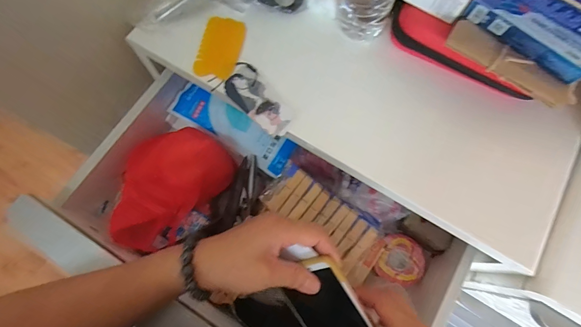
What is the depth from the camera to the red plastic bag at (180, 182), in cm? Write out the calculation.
Opposite edges: (210, 135), (112, 240)
Real size parallel to the image plane: about 20.6 cm
Apparent size = sqrt((210 - 112)^2 + (240 - 135)^2) = 144 px
Focal length: about 310 px
Distance from the camera = focal length * real size / apparent size = 310 * 20.6 / 144 = 44.3 cm
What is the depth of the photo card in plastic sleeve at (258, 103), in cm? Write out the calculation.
Opposite edges: (232, 73), (289, 124)
Real size parallel to the image plane: about 9.7 cm
Apparent size = sqrt((289 - 232)^2 + (124 - 73)^2) = 76 px
Distance from the camera = focal length * real size / apparent size = 310 * 9.7 / 76 = 39.6 cm
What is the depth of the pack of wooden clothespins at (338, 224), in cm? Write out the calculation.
Opposite edges: (275, 179), (373, 265)
Real size parallel to the image plane: about 17.8 cm
Apparent size = sqrt((373 - 275)^2 + (265 - 179)^2) = 130 px
Distance from the camera = focal length * real size / apparent size = 310 * 17.8 / 130 = 42.4 cm
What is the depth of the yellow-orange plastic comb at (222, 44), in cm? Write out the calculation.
Opposite edges: (230, 18), (211, 75)
Real size parallel to the image plane: about 7.9 cm
Apparent size = sqrt((230 - 211)^2 + (75 - 18)^2) = 60 px
Distance from the camera = focal length * real size / apparent size = 310 * 7.9 / 60 = 40.8 cm
